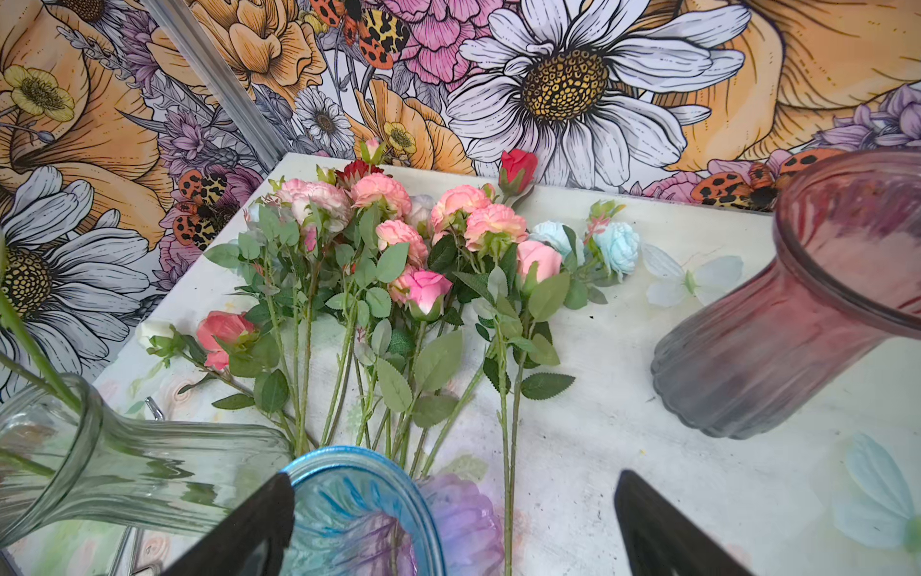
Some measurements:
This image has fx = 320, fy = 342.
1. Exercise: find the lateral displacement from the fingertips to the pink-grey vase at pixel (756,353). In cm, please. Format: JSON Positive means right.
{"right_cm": 19.7}
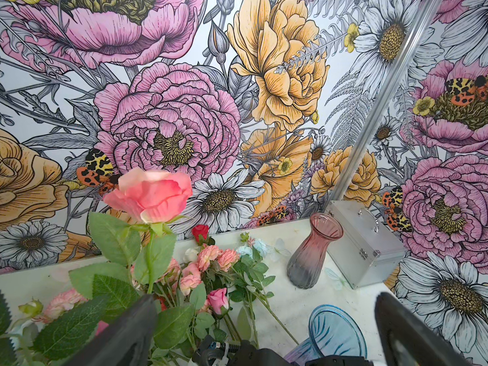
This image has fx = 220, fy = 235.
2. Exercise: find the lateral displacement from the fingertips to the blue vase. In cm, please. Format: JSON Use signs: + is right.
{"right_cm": 12.5}
